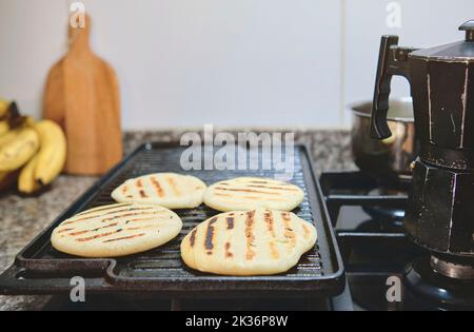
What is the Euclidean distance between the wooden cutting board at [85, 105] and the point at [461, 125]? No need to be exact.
approximately 0.8 m

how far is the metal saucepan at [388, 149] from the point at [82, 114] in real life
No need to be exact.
approximately 0.6 m

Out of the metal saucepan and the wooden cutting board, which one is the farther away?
the wooden cutting board

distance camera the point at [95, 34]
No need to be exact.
approximately 1.6 m

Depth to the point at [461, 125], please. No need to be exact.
approximately 1.1 m

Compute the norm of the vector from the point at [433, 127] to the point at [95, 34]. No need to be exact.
approximately 0.8 m

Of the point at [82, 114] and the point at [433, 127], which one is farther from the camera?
the point at [82, 114]

